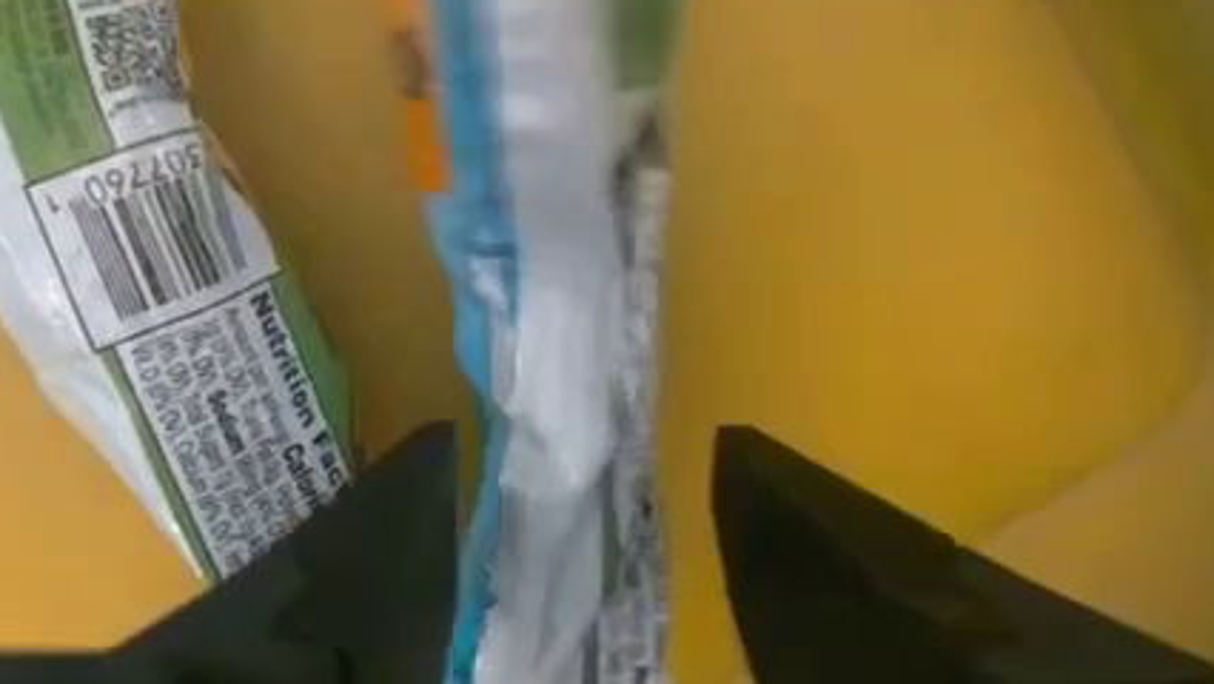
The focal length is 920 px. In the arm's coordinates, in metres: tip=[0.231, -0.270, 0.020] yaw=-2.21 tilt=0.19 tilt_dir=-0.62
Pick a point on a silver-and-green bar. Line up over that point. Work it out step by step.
Silver-and-green bar: pixel (115, 226)
Where the gripper would land: (586, 485)
Offset right in the picture ≈ -0.053 m
Offset up in the picture ≈ 0.030 m
Picture right, in the arm's axes = (cos(yaw), sin(yaw)) = (cos(-2.21), sin(-2.21)) = (-0.597, -0.803)
Picture up, in the arm's axes = (-sin(yaw), cos(yaw)) = (0.803, -0.597)
Move = offset right × picture right + offset up × picture up = -0.053 × (-0.597, -0.803) + 0.030 × (0.803, -0.597) = (0.056, 0.025) m
New position = tip + move = (0.231, -0.270) + (0.056, 0.025) = (0.287, -0.245) m
Distance to move = √(0.056² + 0.025²) = 0.061 m
Lined up already (within 0.02 m)? 0.061 ≥ 0.02, so no
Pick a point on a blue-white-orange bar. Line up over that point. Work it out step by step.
Blue-white-orange bar: pixel (542, 255)
Where the gripper would land: (586, 485)
Offset right in the picture ≈ -0.007 m
Offset up in the picture ≈ 0.027 m
Picture right, in the arm's axes = (cos(yaw), sin(yaw)) = (cos(-2.21), sin(-2.21)) = (-0.597, -0.803)
Picture up, in the arm's axes = (-sin(yaw), cos(yaw)) = (0.803, -0.597)
Move = offset right × picture right + offset up × picture up = -0.007 × (-0.597, -0.803) + 0.027 × (0.803, -0.597) = (0.026, -0.010) m
New position = tip + move = (0.231, -0.270) + (0.026, -0.010) = (0.257, -0.280) m
Distance to move = √(0.026² + (-0.010)²) = 0.028 m
Lined up already (within 0.02 m)? 0.028 ≥ 0.02, so no
